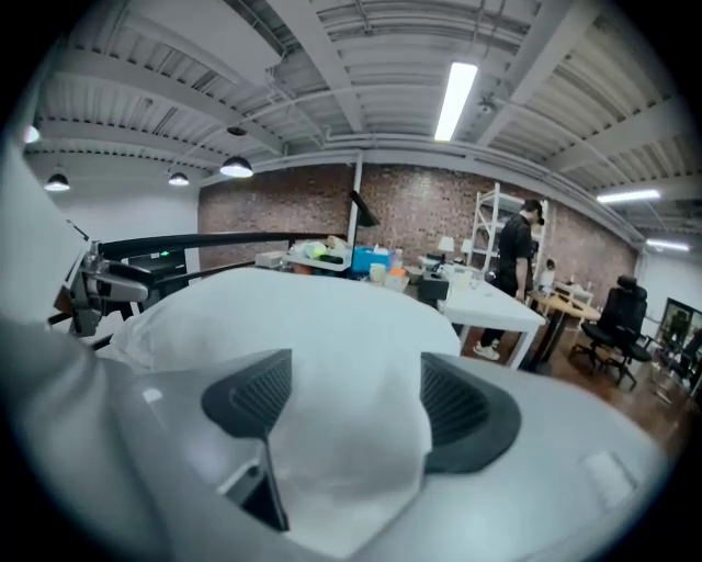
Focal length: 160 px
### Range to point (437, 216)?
101.2 in

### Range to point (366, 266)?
45.1 in

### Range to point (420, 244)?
107.6 in

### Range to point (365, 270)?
45.3 in

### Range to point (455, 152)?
79.1 in

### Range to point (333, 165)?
114.1 in

